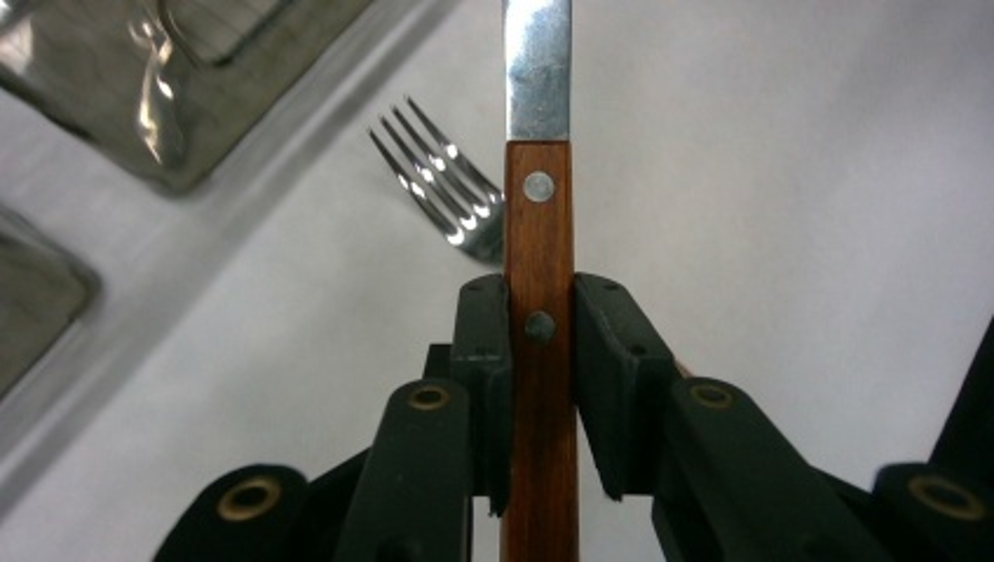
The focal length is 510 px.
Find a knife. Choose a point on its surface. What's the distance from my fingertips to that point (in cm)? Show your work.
Where the fingertips would meet: pixel (540, 315), depth ≈ 11.4 cm
Knife: pixel (540, 235), depth ≈ 8.6 cm
Ahead = object depth - fingertip depth = 8.6 - 11.4 = -2.8 cm
Right of the fingertips ≈ -0.2 cm
Down from the fingertips ≈ -1.5 cm
Straight-line distance = √(ahead² + right² + down²) = √((-2.8)² + (-0.2)² + (-1.5)²) = 3.2 cm
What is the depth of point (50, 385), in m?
0.15
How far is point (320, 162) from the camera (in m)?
0.17
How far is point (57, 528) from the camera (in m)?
0.14
